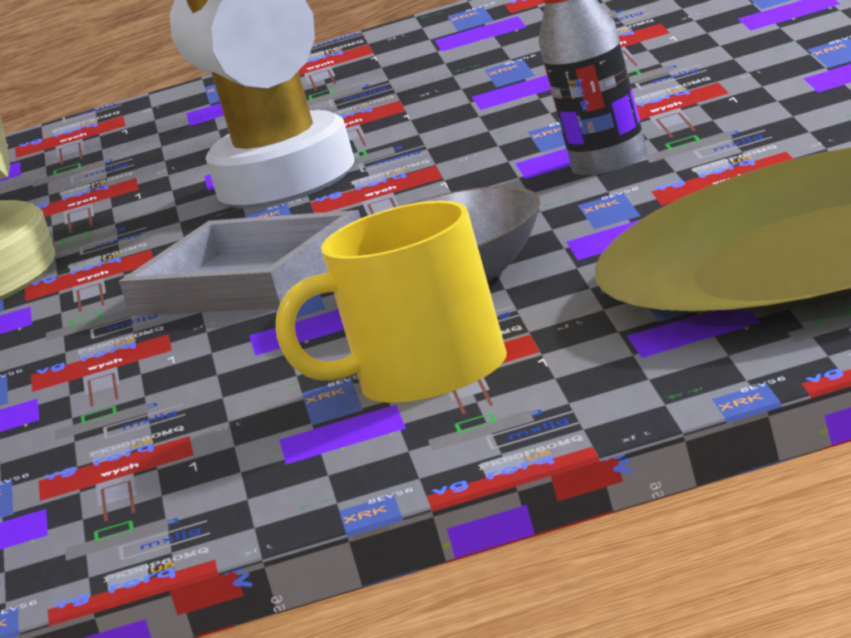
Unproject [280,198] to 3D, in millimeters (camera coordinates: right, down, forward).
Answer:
(-92, -77, 2189)

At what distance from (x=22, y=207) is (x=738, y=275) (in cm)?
58.7

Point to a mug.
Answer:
(403,304)

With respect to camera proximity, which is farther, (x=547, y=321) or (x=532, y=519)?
(x=547, y=321)

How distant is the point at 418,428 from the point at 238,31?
0.501 meters

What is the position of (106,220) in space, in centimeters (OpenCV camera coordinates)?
(-21.0, -6.5, 226.6)

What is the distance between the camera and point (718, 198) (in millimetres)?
1904

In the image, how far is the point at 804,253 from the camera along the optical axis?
1.816m

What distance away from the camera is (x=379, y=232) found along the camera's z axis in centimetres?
182.0

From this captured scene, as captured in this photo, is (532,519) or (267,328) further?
(267,328)

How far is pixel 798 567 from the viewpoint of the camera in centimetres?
315.2

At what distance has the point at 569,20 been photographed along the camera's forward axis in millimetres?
2043

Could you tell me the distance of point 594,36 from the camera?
2043 mm

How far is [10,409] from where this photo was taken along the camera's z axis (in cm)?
193.8

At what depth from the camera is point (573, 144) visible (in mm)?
2071

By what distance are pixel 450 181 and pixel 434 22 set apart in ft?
1.421

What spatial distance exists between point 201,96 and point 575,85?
0.535 m

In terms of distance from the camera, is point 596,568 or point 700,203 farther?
point 596,568
